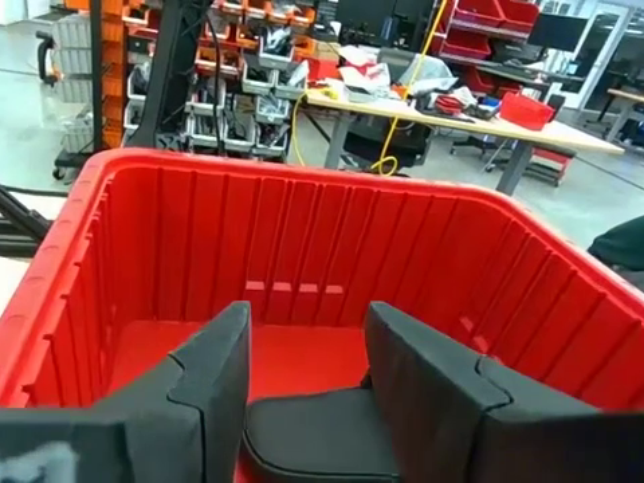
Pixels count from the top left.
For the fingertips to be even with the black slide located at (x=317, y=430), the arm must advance 19.7 centimeters.
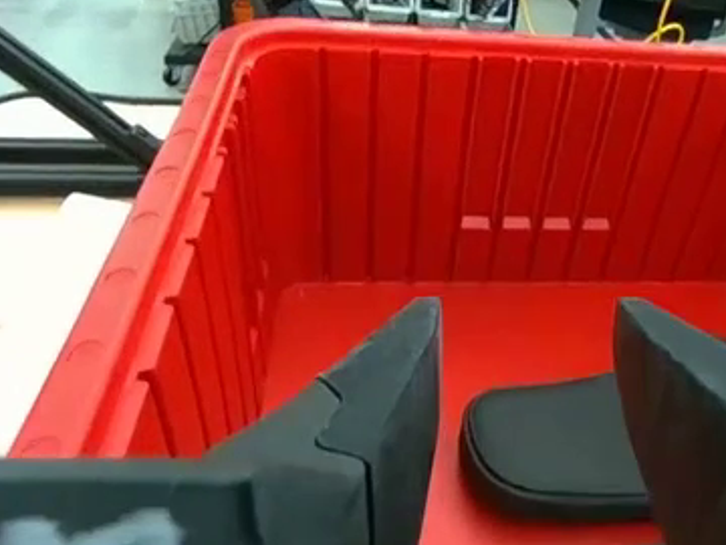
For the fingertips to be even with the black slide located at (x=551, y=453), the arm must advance 19.4 centimeters.
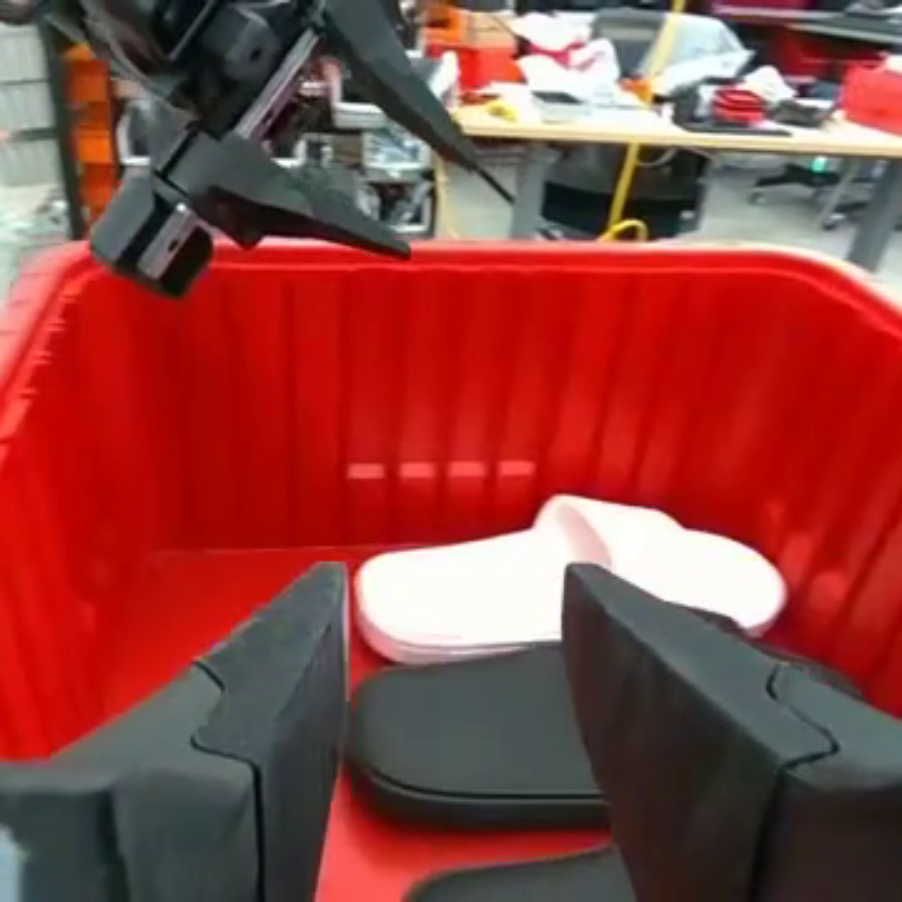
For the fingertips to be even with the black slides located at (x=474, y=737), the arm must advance 20.5 centimeters.
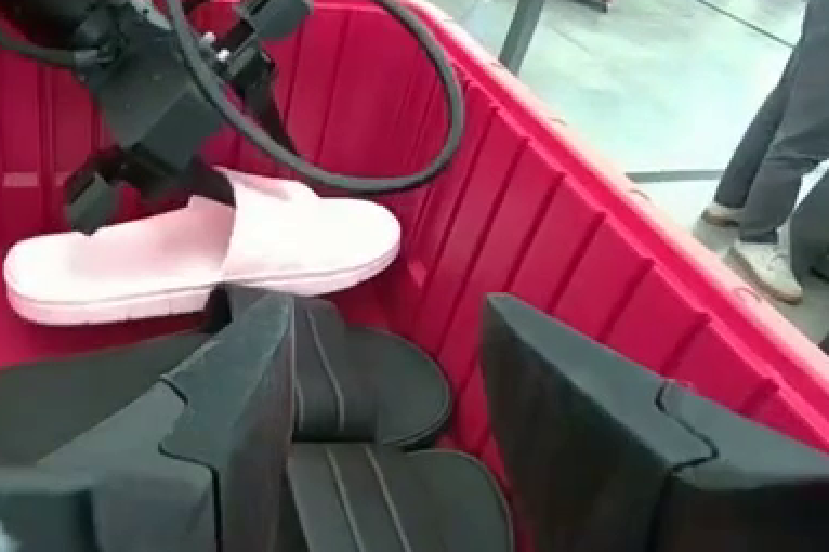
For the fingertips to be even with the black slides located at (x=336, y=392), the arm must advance 21.7 centimeters.
